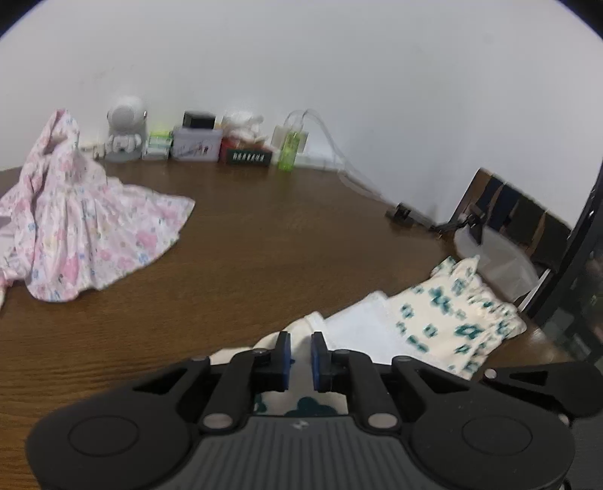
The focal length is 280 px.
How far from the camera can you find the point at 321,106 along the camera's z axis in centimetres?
62.4

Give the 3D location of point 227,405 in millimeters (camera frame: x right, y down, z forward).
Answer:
(-19, 35, 66)

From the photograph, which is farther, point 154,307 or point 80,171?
point 80,171

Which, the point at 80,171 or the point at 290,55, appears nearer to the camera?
the point at 80,171

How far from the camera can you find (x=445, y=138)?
2.894 feet

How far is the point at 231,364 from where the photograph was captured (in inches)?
3.65

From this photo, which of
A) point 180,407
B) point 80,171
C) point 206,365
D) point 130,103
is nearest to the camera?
point 180,407

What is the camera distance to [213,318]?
0.687ft

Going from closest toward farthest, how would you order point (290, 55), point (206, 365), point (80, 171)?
point (206, 365) → point (80, 171) → point (290, 55)

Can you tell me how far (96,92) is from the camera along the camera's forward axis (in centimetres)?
36.2

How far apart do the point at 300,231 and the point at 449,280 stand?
19.6 centimetres

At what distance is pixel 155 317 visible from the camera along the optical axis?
0.630 feet

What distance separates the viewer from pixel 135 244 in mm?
236

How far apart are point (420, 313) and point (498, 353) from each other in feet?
0.45

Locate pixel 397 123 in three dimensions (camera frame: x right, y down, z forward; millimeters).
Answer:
(301, -465, 755)

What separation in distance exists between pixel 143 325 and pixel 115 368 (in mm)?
43

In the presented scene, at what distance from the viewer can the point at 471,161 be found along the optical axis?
1037 millimetres

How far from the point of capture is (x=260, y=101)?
55.4 cm

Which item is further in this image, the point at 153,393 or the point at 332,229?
the point at 332,229

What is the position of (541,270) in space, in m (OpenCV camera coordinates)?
(0.696, -0.006, 0.598)

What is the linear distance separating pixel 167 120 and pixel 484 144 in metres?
1.18

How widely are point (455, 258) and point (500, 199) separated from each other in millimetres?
499

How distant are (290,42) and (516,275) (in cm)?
79.1
